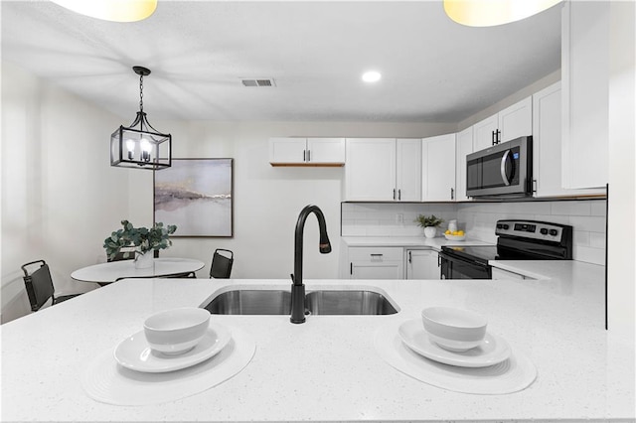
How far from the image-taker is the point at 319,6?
1.71m

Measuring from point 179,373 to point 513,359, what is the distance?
2.51ft

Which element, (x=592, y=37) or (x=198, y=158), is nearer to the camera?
(x=592, y=37)

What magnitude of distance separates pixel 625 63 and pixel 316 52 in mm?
1756

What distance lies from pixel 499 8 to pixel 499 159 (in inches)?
71.8

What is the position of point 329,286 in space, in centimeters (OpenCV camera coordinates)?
(5, 36, 144)

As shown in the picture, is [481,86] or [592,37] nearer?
[592,37]

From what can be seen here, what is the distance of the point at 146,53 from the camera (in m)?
2.19

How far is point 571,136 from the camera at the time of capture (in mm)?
1240

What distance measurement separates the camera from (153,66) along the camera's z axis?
2.38 meters

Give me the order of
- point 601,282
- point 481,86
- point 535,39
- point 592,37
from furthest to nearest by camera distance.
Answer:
1. point 481,86
2. point 535,39
3. point 601,282
4. point 592,37

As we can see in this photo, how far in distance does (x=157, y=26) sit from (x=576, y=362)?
2.49 m

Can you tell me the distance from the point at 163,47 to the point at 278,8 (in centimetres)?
94

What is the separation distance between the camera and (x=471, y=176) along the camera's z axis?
2.85 metres

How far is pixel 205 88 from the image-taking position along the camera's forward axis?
9.40 feet

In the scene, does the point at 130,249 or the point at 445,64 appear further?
the point at 130,249

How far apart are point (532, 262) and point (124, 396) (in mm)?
2306

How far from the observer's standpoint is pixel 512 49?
7.01 ft

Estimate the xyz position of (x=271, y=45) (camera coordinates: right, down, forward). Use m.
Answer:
(-0.32, -1.16, 2.10)

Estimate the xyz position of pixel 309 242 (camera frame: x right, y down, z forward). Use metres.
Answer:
(-0.11, 0.41, 3.97)

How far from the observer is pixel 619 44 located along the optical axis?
35.5 inches

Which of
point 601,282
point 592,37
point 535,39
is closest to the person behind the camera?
point 592,37

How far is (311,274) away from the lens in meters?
4.00
